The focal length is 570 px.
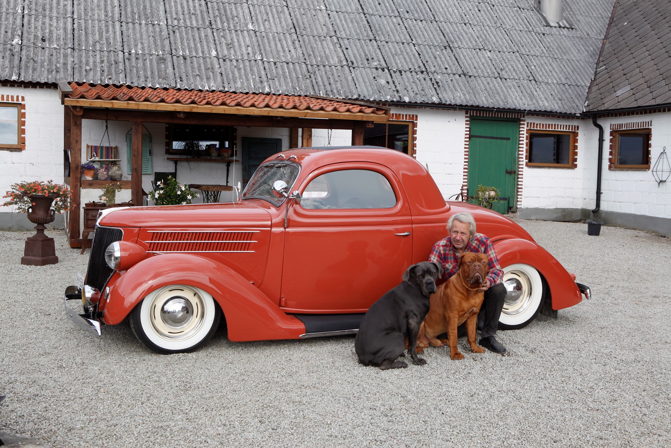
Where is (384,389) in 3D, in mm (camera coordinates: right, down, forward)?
(324, 1094, 3785)

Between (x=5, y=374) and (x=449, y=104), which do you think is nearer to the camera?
(x=5, y=374)

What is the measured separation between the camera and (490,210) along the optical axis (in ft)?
17.9

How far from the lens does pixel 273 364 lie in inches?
167

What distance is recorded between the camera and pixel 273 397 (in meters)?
3.64

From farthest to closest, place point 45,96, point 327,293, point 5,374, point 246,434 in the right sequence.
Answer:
point 45,96, point 327,293, point 5,374, point 246,434

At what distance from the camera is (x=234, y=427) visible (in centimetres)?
322

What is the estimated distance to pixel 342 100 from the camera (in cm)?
1101

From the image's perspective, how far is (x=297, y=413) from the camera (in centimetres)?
340

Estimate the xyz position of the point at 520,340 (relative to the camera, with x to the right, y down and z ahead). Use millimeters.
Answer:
(1591, 997, 4906)

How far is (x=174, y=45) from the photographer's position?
12273 mm

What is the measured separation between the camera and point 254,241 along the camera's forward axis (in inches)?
180

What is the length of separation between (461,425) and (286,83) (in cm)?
990

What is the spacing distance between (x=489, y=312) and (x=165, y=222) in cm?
269

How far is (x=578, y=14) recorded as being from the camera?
16484mm

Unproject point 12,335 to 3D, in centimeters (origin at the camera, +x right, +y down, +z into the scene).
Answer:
(-274, 94, 484)

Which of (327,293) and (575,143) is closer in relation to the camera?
(327,293)

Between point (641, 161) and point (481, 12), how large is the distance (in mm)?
5896

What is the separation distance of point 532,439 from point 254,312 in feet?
7.11

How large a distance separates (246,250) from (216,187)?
268 inches

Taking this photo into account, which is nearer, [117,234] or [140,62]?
[117,234]

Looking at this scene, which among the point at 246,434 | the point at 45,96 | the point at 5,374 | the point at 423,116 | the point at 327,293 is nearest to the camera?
the point at 246,434

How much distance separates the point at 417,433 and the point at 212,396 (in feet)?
4.34
